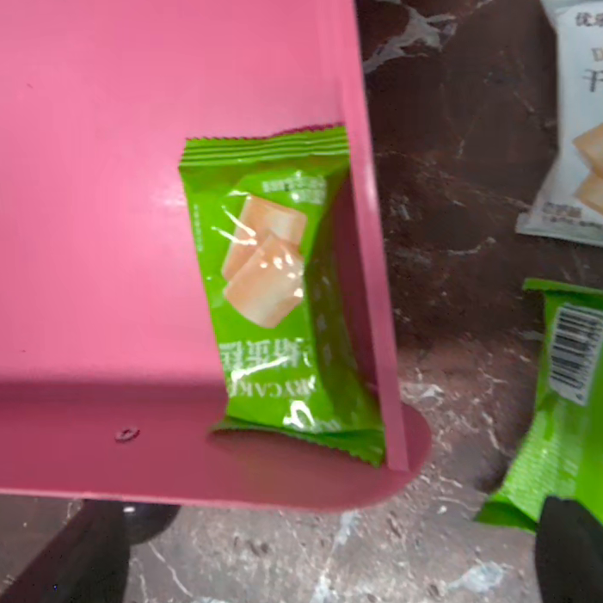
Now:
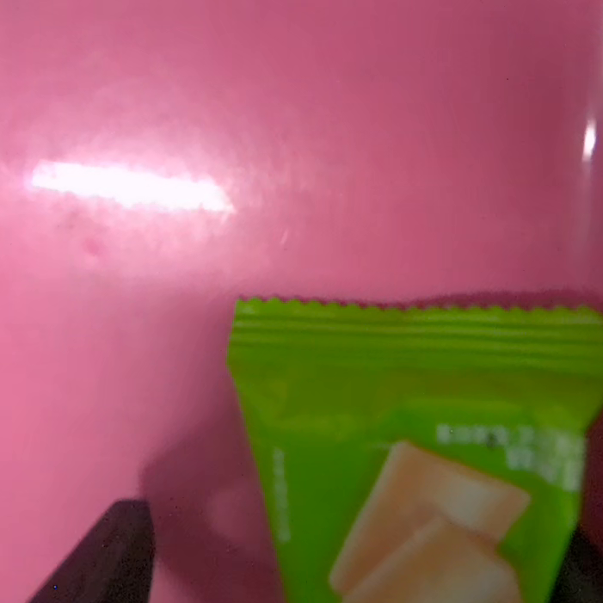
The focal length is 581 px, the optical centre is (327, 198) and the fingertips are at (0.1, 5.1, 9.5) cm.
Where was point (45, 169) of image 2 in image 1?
[94, 88]
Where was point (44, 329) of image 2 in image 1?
[98, 170]
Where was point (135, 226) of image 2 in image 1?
[138, 112]
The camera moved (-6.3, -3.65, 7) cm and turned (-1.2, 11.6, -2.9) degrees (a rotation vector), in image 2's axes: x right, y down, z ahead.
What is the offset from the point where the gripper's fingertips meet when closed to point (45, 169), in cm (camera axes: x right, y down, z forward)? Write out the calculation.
In image 1: (94, 88)
Lens distortion: small, but non-square pixels can throw off triangulation
Depth by eye ≈ 8.6 cm
Right of the camera = (x - centre x) * depth / focal length = (45 - 327) * 8.6 / 581 = -4.2 cm
Down from the camera = (y - centre y) * depth / focal length = (169 - 198) * 8.6 / 581 = -0.4 cm
Offset = (right, down, depth) - fingertips = (-4.2, -0.4, 8.6) - (0.1, 5.1, 9.5) = (-4.3, -5.5, -0.9) cm
Between the fingers? no
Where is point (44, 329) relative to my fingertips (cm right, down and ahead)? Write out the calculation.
In image 1: (98, 170)
Lens distortion: small
Without the rotation = (98, 170) rotated by (1.2, -11.6, 2.9) degrees = (-50, 138)
Parallax in y = 138 - 329 = -191 px
Pixels from centre = 138 - 198 = -60 px
Depth = (focal length * move down - pixels from centre * move ahead) / parallax = (581 * (-3.65) - (-60) * 7) / (-191) = (-2120.65 - (-420)) / (-191) = -1700.65 / (-191) = 8.9 cm
Right of the camera = (x - centre x) * depth / focal length = (44 - 327) * 8.9 / 581 = -4.3 cm
Down from the camera = (y - centre y) * depth / focal length = (329 - 198) * 8.9 / 581 = 2.0 cm
Offset = (right, down, depth) - fingertips = (-4.3, 2.0, 8.9) - (0.1, 5.1, 9.5) = (-4.4, -3.1, -0.6) cm
Between the fingers? no
